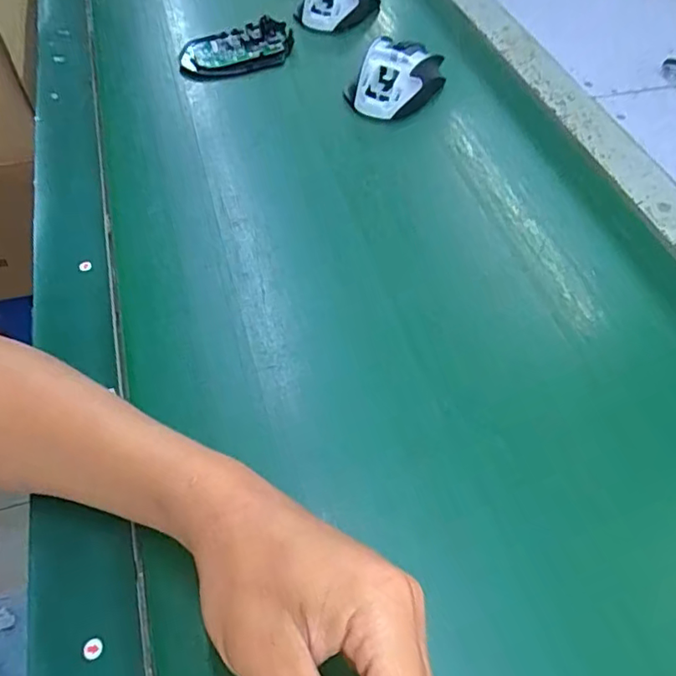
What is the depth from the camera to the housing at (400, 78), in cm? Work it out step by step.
Edges: (416, 42), (373, 120)
Actual span across the line of sight ~ 8.3 cm
Span in pixels = sqrt((416 - 373)**2 + (120 - 42)**2) = 89 px
Focal length ~ 530 px
Depth = focal length * actual span / span in pixels = 530 * 8.3 / 89 = 49.4 cm
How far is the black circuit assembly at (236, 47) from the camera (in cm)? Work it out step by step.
Edges: (180, 71), (292, 33)
Actual span across the line of sight ~ 11.8 cm
Span in pixels = sqrt((292 - 180)**2 + (71 - 33)**2) = 118 px
Depth = focal length * actual span / span in pixels = 530 * 11.8 / 118 = 53.0 cm
